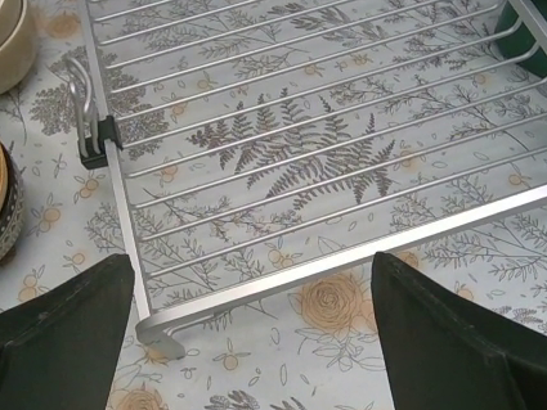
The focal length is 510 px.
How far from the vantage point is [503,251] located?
0.35 metres

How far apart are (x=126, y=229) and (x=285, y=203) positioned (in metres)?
0.12

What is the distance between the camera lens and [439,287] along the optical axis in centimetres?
11.4

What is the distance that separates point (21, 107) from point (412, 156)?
0.32 meters

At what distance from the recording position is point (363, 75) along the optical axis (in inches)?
16.02

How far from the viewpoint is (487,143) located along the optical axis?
1.253 ft

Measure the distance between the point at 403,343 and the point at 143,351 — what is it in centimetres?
24.9

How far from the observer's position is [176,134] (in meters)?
0.39

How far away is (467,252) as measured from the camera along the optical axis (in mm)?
350

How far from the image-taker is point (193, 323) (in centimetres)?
33.3

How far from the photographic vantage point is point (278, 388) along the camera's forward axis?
32.0 centimetres

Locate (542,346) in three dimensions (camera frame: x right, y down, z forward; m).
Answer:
(0.043, 0.023, 0.082)

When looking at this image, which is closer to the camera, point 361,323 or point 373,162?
point 361,323

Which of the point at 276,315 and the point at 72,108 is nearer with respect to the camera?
the point at 276,315

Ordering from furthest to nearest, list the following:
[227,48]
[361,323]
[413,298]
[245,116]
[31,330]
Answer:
[227,48]
[245,116]
[361,323]
[413,298]
[31,330]

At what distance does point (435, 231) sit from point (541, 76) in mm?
227

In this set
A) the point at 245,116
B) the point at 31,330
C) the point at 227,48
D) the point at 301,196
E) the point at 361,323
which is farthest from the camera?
the point at 227,48

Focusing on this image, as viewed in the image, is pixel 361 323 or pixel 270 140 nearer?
pixel 361 323

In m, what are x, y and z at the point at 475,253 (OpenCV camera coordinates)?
(0.138, 0.033, 0.349)

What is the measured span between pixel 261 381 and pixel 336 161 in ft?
0.54

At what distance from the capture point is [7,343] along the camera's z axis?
7.9cm

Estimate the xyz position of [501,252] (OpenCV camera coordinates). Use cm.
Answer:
(15.5, 3.2, 34.9)

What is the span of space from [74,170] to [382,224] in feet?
0.77
